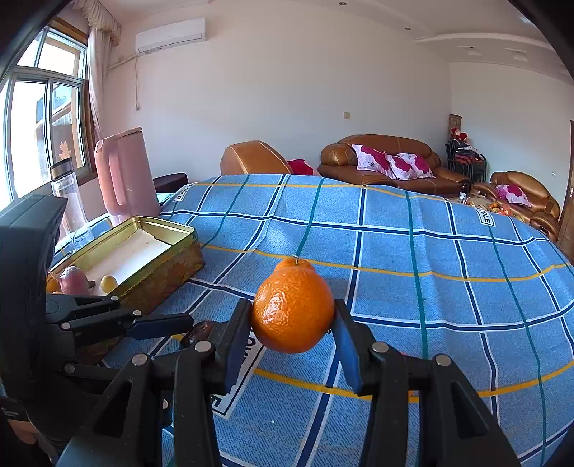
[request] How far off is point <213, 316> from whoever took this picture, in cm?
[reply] ~20.4 centimetres
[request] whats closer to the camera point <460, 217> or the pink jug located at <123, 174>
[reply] Point <460, 217>
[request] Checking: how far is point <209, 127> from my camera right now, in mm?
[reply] ~2049 millimetres
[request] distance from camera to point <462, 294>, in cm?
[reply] ~19.7 centimetres
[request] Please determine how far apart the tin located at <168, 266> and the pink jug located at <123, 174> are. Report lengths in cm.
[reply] ~29.3 centimetres
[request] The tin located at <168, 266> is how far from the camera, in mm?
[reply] ~226 millimetres
